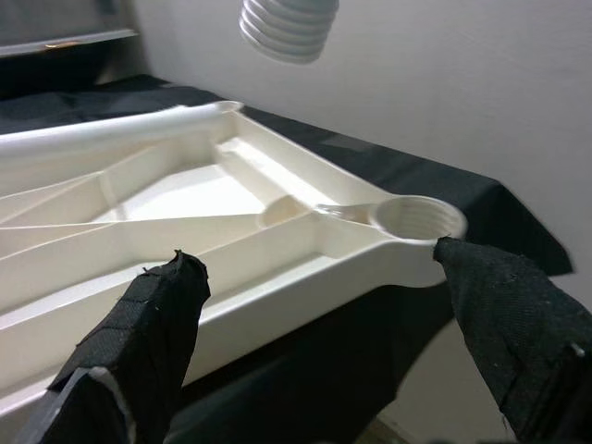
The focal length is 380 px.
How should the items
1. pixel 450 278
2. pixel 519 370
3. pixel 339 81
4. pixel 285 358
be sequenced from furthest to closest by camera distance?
pixel 339 81 > pixel 285 358 > pixel 450 278 > pixel 519 370

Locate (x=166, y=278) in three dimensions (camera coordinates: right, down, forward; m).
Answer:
(-0.029, 0.012, 0.082)

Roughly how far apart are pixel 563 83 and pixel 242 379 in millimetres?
365

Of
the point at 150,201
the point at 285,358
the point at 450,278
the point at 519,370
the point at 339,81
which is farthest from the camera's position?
the point at 339,81

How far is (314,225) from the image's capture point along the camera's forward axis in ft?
0.782

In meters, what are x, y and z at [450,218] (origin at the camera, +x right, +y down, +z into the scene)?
(0.090, -0.003, 0.224)

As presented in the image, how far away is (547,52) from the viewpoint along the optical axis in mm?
332

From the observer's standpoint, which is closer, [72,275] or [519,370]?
[519,370]

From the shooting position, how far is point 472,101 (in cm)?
39.1

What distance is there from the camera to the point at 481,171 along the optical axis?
41.4 cm

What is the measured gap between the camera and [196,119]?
37.3cm

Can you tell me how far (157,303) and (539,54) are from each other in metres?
0.396

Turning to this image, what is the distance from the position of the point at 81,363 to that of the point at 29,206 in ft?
0.863

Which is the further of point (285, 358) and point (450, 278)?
point (285, 358)

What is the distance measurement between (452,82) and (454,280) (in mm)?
363

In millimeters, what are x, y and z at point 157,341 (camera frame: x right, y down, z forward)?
(-28, 23, 73)

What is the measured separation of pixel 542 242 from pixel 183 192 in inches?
13.08

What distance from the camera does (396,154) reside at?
431 millimetres

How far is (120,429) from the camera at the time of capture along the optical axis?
0.064 meters

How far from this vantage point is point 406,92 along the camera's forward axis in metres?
0.433

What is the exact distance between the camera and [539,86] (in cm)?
34.7

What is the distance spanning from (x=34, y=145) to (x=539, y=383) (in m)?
0.354
